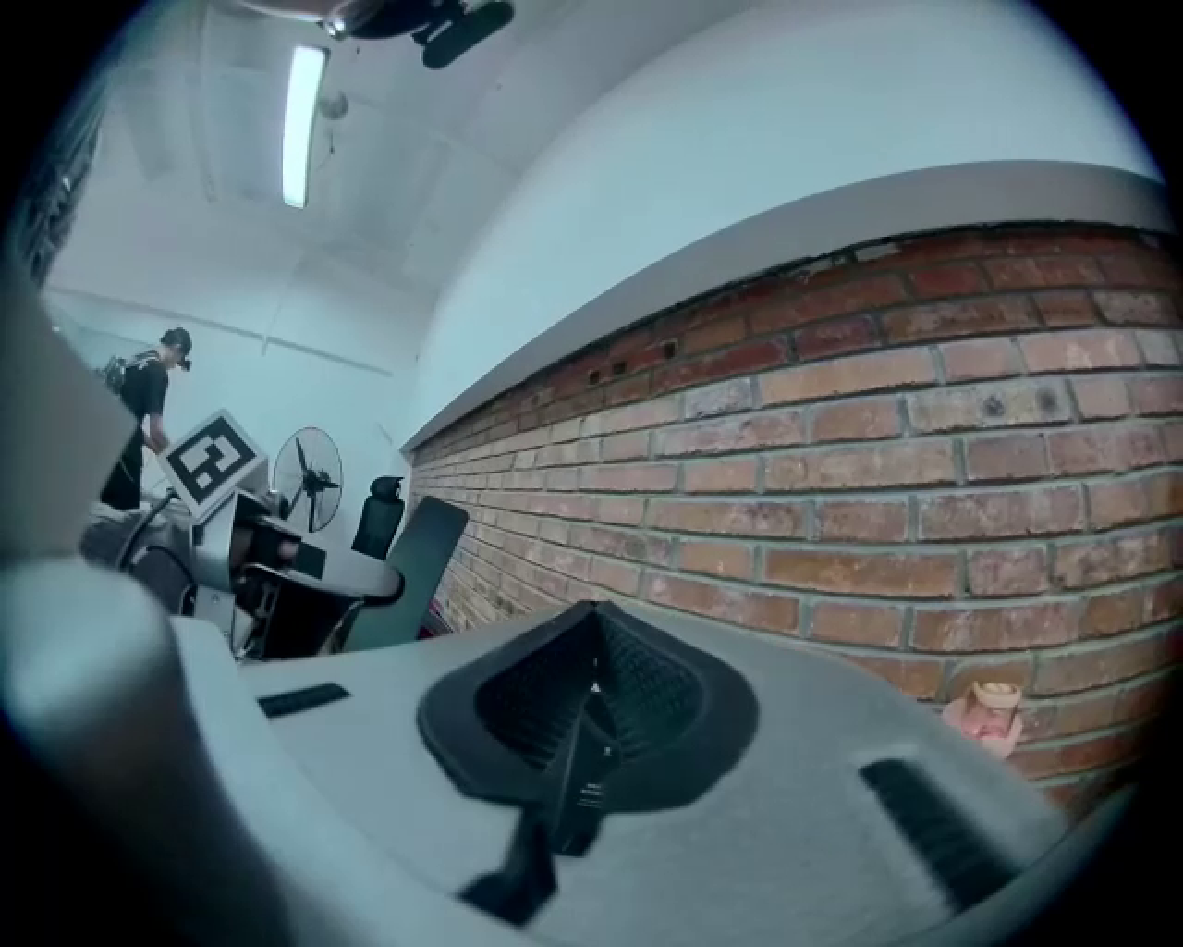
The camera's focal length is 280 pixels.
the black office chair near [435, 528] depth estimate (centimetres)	21.9
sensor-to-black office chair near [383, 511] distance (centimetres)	156.3
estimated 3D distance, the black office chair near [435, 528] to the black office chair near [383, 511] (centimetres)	185.2
